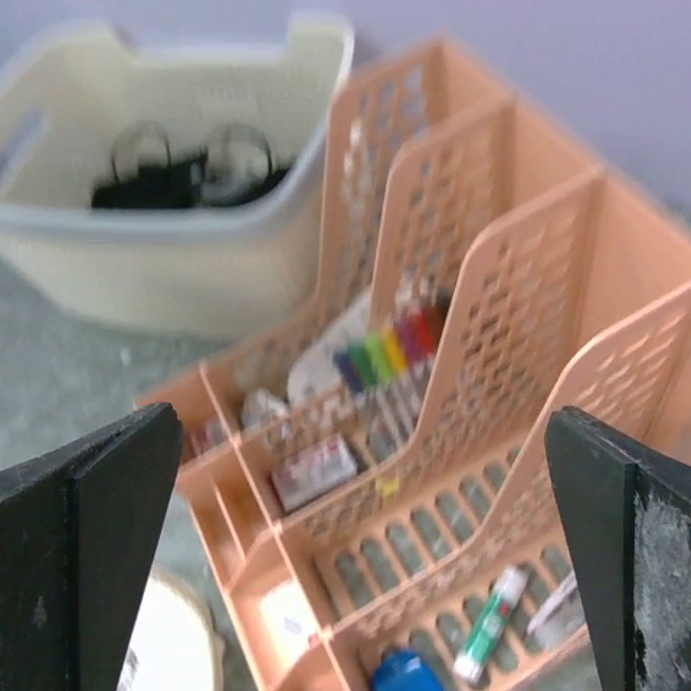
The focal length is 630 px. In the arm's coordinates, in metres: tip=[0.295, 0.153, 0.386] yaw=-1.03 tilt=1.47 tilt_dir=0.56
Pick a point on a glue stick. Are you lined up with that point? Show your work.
Glue stick: at (511, 582)
Going straight down, the gripper lands at: (461, 651)
Offset right in the image ~ 0.038 m
Offset up in the image ~ 0.045 m
Image right, in the arm's axes = (cos(yaw), sin(yaw)) = (cos(-1.03), sin(-1.03)) = (0.515, -0.857)
Image up, in the arm's axes = (-sin(yaw), cos(yaw)) = (0.857, 0.515)
Move = offset right * image right + offset up * image up = 0.038 * (0.515, -0.857) + 0.045 * (0.857, 0.515) = (0.058, -0.009) m
Goal = tip + move = (0.295, 0.153) + (0.058, -0.009) = (0.353, 0.144) m
Length of the move = sqrt(0.058**2 + (-0.009)**2) = 0.059 m
Lined up (within 0.02 m)? 0.059 >= 0.02, so no
